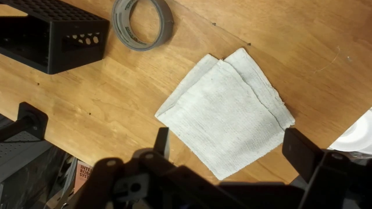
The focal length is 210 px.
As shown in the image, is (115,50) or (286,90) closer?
(286,90)

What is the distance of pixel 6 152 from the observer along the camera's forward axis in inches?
44.49

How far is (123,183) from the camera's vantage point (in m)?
0.106

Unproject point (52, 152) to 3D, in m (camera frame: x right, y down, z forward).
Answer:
(-0.877, 0.306, 1.389)

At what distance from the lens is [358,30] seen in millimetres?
314

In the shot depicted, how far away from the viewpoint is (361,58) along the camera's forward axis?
0.326 m

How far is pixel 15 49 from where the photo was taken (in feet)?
1.044

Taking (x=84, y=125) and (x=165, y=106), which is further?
(x=84, y=125)

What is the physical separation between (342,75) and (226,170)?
26.8 cm

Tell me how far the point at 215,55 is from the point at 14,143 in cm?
132.7

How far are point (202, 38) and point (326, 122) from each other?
264 millimetres

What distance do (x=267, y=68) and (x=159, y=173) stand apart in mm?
321

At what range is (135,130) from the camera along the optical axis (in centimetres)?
49.5

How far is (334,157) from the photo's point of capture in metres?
0.114

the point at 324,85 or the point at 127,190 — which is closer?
the point at 127,190

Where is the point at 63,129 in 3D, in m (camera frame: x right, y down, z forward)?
(-0.313, 0.061, 0.544)

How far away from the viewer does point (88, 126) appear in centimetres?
52.2

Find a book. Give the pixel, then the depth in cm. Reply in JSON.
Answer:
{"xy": [80, 177], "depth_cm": 116.0}
